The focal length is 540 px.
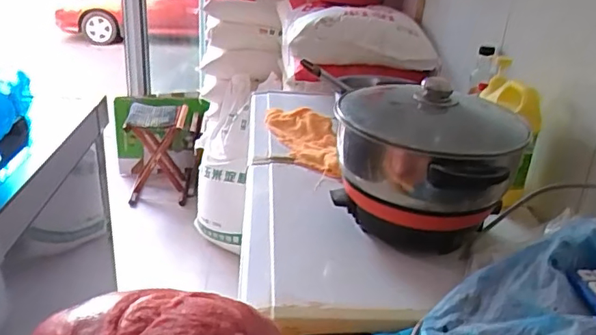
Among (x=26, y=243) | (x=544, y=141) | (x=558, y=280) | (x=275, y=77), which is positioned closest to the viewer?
(x=558, y=280)

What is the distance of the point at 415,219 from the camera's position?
780mm

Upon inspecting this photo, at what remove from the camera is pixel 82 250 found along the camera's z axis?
2.17m

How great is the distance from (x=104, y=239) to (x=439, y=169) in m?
1.83

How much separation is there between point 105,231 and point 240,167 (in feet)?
1.99

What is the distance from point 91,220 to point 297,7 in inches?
46.62

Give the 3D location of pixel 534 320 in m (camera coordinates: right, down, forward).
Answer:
(0.237, 0.153, 0.541)

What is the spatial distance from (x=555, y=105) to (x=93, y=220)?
180.5 centimetres

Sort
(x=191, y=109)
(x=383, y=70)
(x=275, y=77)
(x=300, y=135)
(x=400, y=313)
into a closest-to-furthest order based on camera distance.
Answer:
(x=400, y=313) < (x=300, y=135) < (x=383, y=70) < (x=275, y=77) < (x=191, y=109)

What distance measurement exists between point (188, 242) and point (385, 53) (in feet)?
4.81

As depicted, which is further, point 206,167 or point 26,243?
point 206,167

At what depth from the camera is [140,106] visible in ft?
9.03

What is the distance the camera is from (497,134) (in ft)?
2.82

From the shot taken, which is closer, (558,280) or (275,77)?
(558,280)

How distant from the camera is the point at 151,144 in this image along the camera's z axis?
2.79 metres

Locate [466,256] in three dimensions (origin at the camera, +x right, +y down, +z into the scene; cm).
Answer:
(25.9, 13.6, 83.0)

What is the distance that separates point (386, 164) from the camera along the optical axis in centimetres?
88.4

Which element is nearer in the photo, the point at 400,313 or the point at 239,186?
the point at 400,313

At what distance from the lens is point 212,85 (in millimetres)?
2517

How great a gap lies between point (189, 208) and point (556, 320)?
7.844ft

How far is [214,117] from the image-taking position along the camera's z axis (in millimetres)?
2526

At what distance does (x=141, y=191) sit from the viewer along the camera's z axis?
281.9cm

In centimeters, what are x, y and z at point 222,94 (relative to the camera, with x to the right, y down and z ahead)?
(-33.9, -32.6, 242.4)
